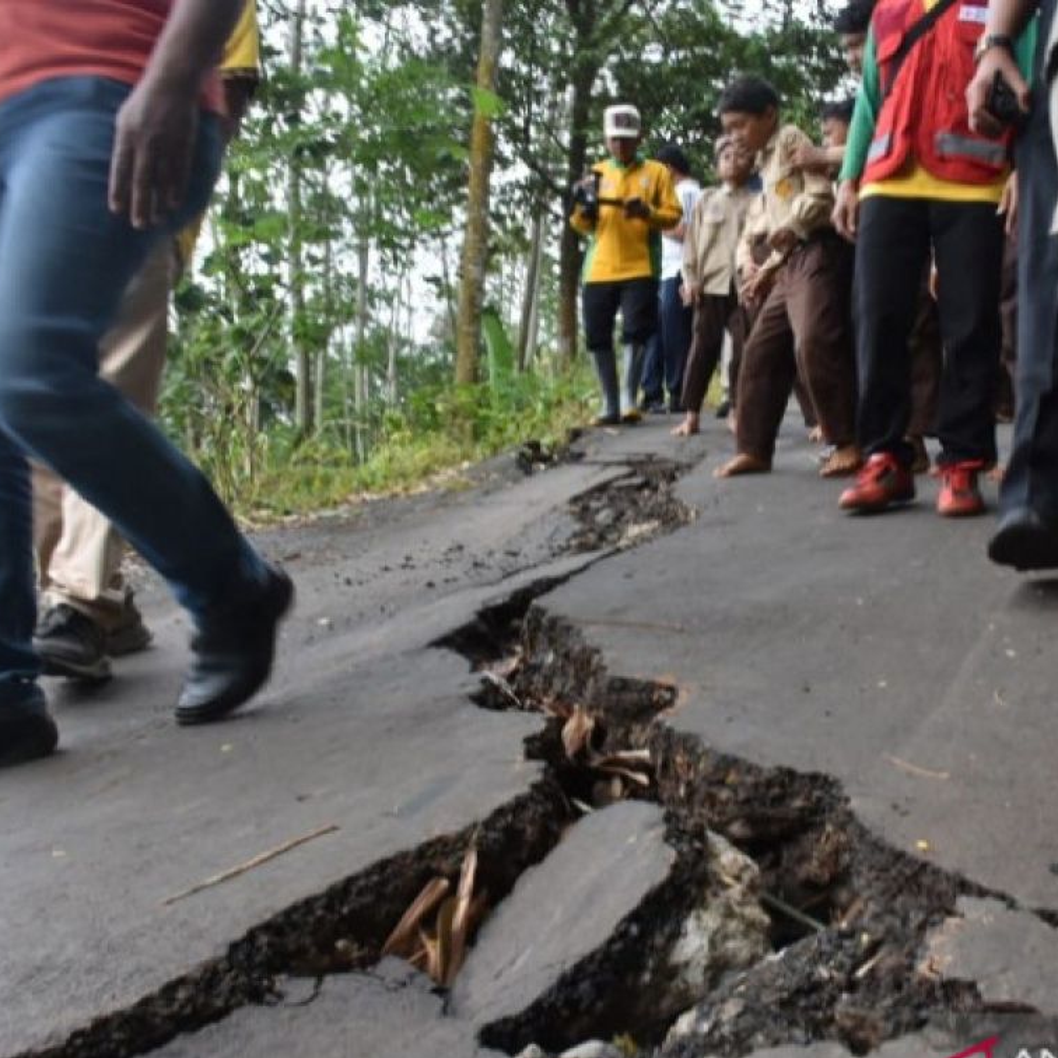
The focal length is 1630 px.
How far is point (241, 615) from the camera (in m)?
2.430
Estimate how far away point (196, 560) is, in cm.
236.0
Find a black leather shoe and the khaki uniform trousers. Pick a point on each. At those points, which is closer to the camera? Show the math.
Black leather shoe: at (234, 654), depth ≈ 245.8 cm
Khaki uniform trousers: at (59, 507), depth ≈ 289.6 cm
Comparison: 245.8 < 289.6
Closer: black leather shoe
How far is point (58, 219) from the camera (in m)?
2.211
